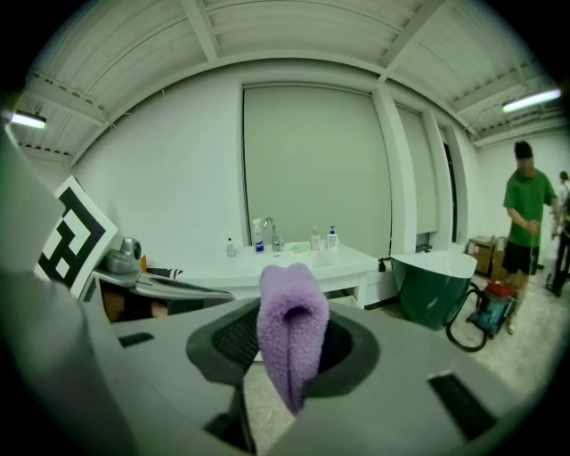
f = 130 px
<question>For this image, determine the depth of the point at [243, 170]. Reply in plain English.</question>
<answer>About 1075 mm.</answer>
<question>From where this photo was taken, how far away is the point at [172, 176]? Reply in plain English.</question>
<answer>I'd estimate 899 mm.</answer>
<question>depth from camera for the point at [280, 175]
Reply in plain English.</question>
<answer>Looks like 1112 mm.</answer>
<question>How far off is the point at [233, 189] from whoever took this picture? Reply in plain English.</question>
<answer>It's roughly 942 mm from the lens.</answer>
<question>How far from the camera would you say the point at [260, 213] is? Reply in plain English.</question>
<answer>Estimated at 1140 mm.</answer>
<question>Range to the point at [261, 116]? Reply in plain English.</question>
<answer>About 1026 mm.</answer>
